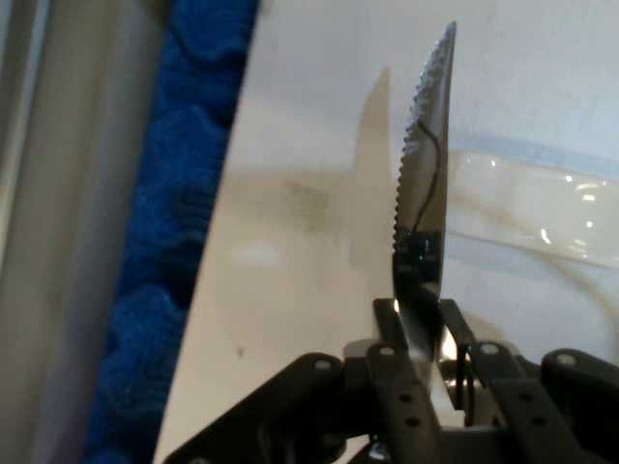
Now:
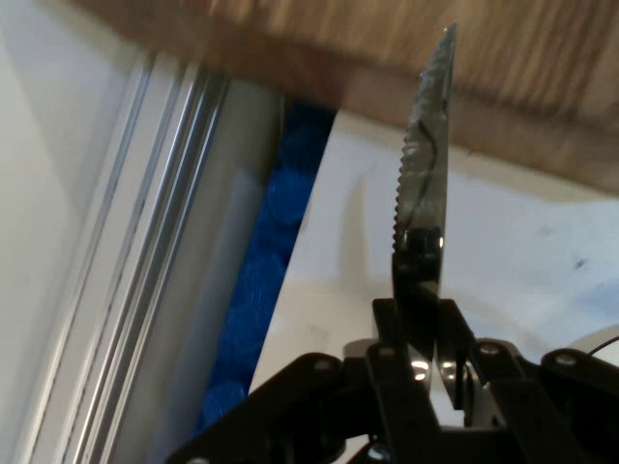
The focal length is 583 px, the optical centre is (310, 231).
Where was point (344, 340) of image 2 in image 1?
[347, 212]
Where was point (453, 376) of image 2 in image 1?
on the gripper
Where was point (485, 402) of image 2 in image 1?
on the gripper
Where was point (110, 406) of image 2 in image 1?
out of view
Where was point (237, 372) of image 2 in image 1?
[156, 276]
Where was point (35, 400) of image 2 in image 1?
out of view
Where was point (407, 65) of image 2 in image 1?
out of view
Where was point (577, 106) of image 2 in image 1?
out of view
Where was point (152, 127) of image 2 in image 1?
out of view
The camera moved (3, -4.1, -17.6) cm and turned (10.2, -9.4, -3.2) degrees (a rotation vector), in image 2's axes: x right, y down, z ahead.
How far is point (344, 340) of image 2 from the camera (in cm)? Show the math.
In image 1: (347, 212)
Lens distortion: small
With the camera's turn undone = (347, 212) rotated by (-10.2, 9.4, 3.2) degrees = (444, 322)
Disparity in x = 444 − 344 = 100 px
Pixels from centre = 444 − 310 = 134 px
Depth = (focal length × move right − pixels from centre × move ahead) / disparity = (583 × 3 − 134 × (-17.6)) / 100 = (1749 − (-2358.4)) / 100 = 4107.4 / 100 = 41.1 cm
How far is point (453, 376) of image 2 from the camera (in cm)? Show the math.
In image 1: it moves with the camera, so can't triangulate
Depth by eye ≈ 15.1 cm
